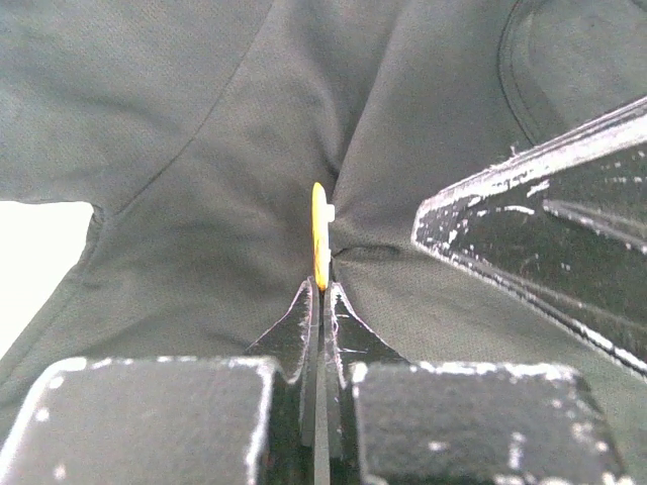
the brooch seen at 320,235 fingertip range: 2.6 centimetres
